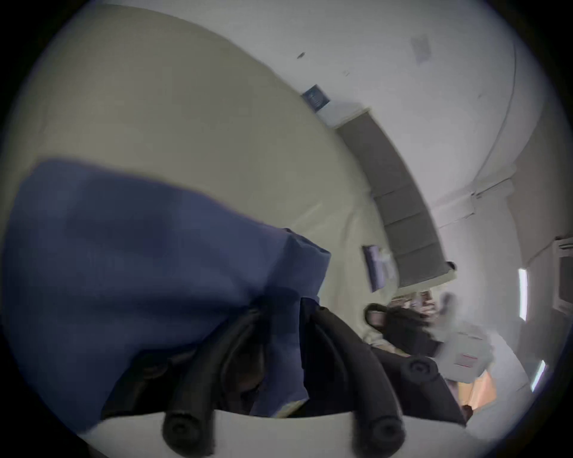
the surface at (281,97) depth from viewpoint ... 43.2 centimeters
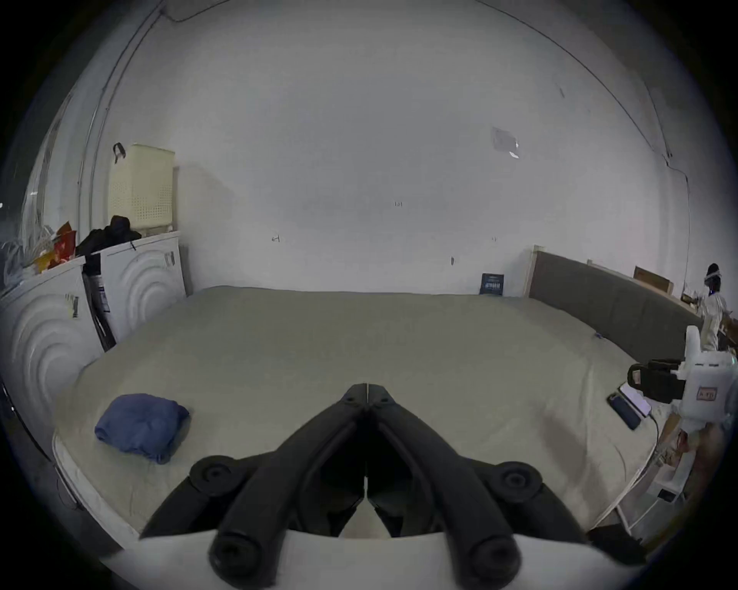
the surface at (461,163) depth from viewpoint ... 100.4 centimeters
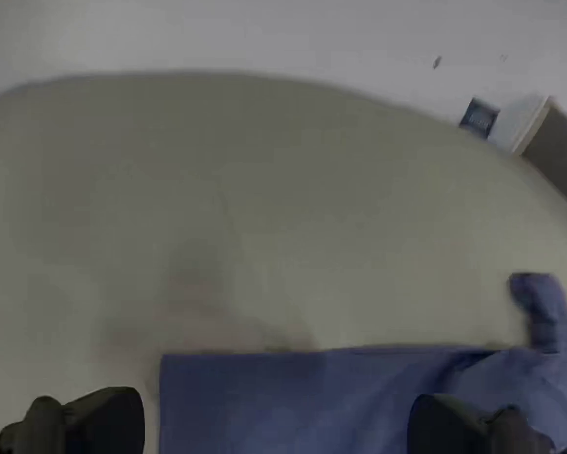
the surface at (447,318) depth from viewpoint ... 23.9 centimeters
